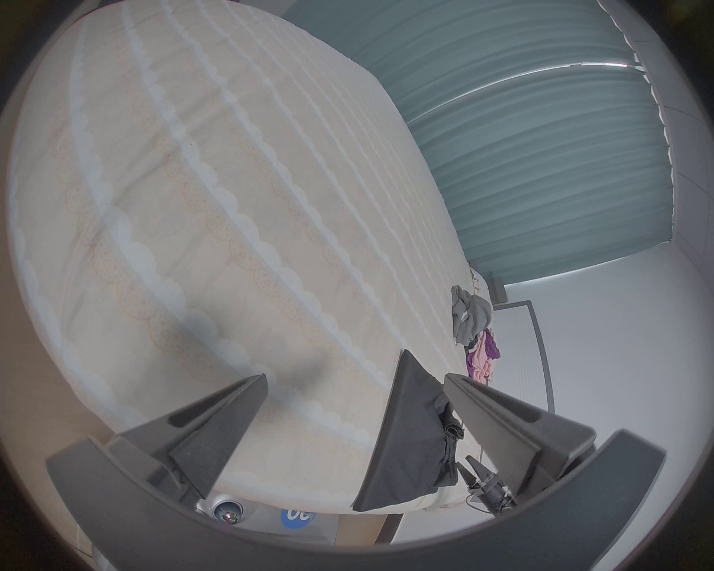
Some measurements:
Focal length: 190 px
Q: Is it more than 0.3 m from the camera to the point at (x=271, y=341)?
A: no
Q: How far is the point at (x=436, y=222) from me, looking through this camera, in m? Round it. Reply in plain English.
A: Looks like 0.71 m.
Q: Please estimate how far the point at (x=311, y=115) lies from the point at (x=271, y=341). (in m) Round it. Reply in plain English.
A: 0.31 m or so.
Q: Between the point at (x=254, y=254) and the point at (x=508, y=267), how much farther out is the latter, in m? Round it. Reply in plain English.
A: The point at (x=508, y=267) sits 1.41 m further back.
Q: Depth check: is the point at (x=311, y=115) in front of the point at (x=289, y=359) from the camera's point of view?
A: no
